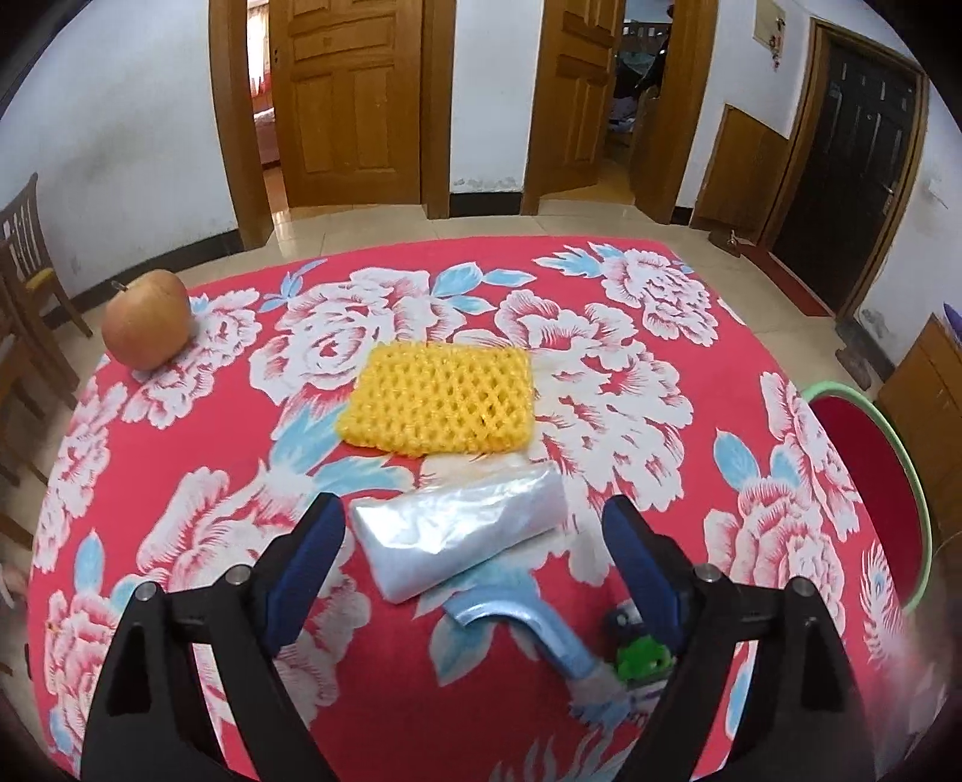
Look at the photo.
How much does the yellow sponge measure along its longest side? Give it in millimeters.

The length of the yellow sponge is about 81 millimetres.

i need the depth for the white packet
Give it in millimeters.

The image puts the white packet at a depth of 111 millimetres.

